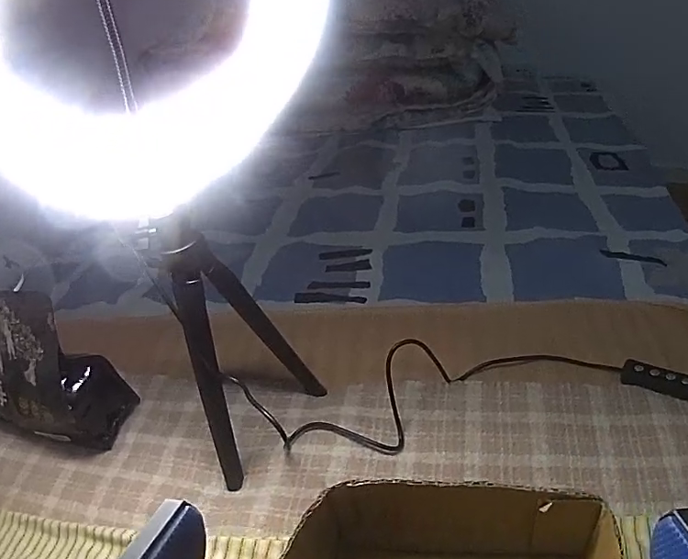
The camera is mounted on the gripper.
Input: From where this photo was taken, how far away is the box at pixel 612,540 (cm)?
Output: Maybe 24.3 centimeters.
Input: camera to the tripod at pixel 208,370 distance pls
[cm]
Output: About 38.7 centimeters.
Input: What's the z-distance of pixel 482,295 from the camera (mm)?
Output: Around 568 millimeters.
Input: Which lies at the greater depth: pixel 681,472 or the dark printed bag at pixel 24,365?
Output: The dark printed bag at pixel 24,365, I'd say.
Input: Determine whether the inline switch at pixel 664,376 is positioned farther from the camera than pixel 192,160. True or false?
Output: True.
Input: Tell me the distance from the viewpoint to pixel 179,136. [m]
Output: It's about 0.306 meters away.
